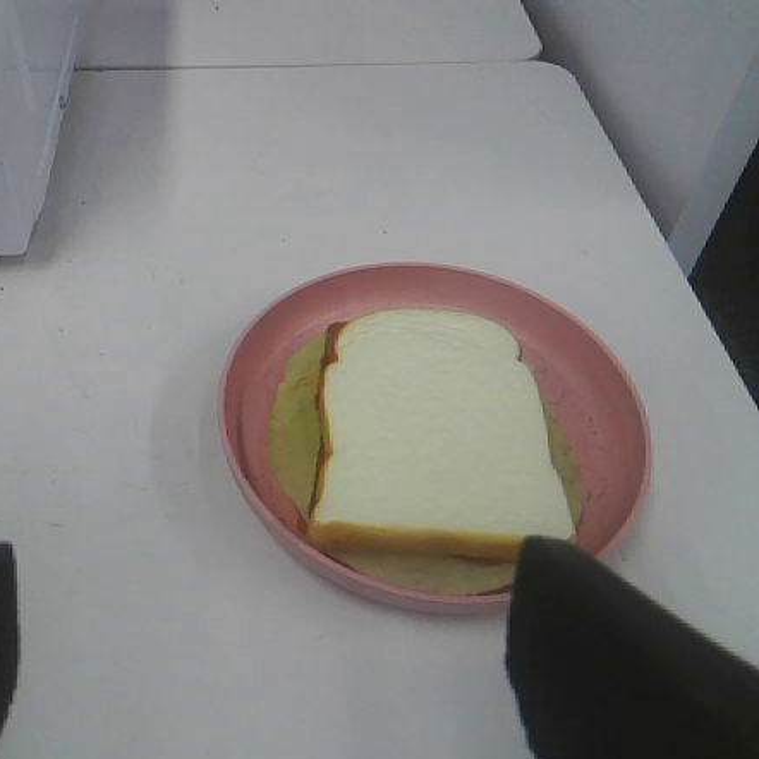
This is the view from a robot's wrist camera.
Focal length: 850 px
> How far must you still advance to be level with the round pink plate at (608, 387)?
0.305 m
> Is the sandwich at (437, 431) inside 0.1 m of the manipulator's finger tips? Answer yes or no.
no
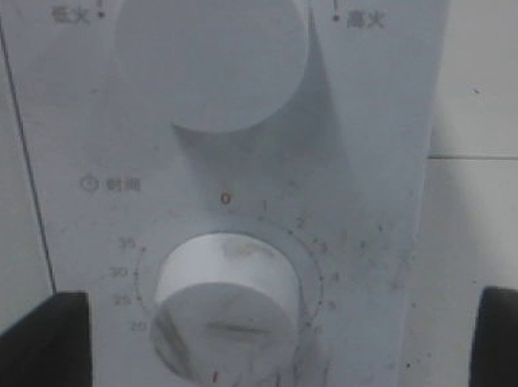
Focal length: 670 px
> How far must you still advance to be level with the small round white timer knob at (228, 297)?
0.033 m
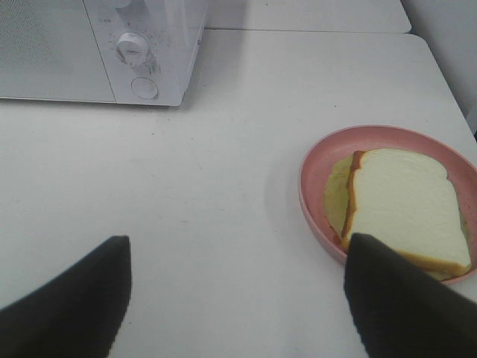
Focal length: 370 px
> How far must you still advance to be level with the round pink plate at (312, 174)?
0.301 m
